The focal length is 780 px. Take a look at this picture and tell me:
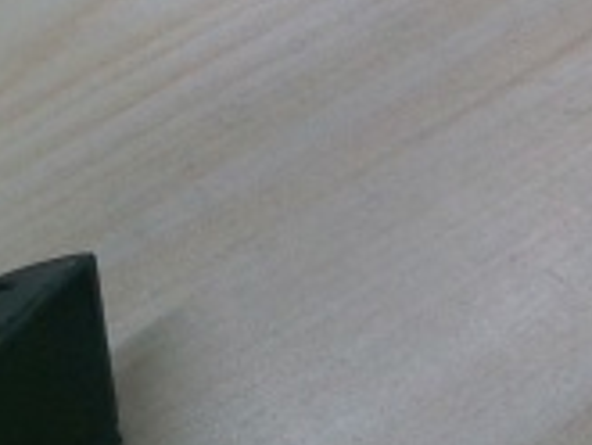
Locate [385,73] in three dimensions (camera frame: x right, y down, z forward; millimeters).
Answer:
(15, -24, 127)

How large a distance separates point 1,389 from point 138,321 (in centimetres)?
4.2

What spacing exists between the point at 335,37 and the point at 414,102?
0.018 m

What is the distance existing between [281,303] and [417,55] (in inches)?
1.88

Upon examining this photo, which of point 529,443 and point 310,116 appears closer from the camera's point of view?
point 529,443

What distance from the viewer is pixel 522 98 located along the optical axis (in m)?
0.122

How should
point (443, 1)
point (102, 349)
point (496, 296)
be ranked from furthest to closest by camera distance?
point (443, 1)
point (496, 296)
point (102, 349)

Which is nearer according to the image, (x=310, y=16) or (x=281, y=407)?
(x=281, y=407)

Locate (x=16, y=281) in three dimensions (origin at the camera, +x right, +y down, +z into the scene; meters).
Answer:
(-0.028, 0.006, 0.083)

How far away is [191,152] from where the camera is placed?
4.91 inches

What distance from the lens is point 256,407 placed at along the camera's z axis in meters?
0.107

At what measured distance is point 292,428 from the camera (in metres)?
0.105

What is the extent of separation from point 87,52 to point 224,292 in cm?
5.0

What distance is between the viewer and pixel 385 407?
0.104 meters

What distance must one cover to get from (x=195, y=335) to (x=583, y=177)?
0.203 ft

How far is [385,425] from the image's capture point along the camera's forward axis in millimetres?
103

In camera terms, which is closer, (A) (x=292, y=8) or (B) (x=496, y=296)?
(B) (x=496, y=296)

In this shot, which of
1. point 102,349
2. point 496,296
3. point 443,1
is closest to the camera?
point 102,349

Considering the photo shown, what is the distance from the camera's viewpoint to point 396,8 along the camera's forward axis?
0.133 meters

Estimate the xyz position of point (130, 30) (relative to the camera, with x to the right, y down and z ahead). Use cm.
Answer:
(-2.7, -3.2, 13.7)

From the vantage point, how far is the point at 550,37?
127 millimetres

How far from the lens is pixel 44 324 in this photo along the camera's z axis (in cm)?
7.9
